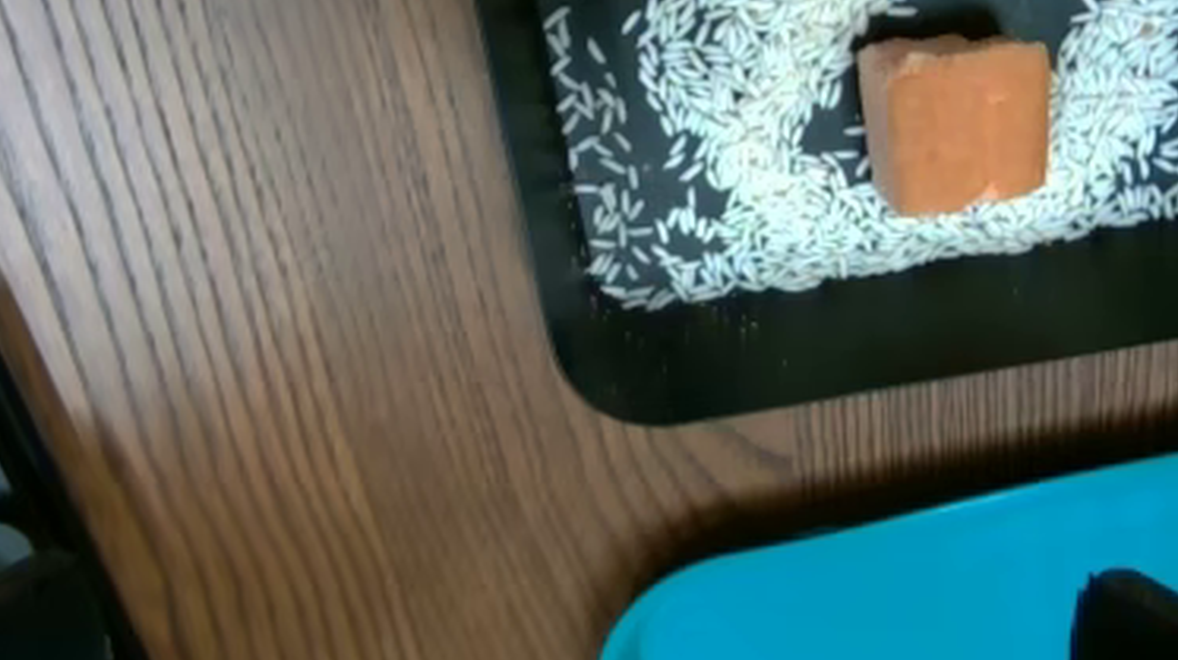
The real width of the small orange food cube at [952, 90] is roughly 3.9 centimetres.
